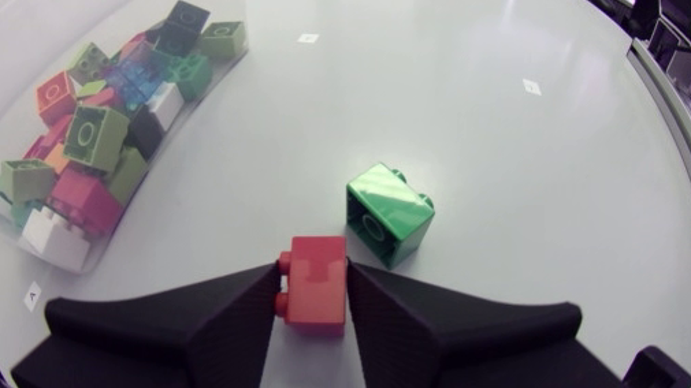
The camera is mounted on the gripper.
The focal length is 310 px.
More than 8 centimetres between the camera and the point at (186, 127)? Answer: yes
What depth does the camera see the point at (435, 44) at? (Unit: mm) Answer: 241 millimetres
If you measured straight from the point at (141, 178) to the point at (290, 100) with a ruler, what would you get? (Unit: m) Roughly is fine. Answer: 0.11 metres
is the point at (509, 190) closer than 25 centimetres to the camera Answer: yes
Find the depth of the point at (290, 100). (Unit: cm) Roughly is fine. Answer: 20 centimetres
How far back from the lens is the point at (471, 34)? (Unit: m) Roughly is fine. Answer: 0.26 metres
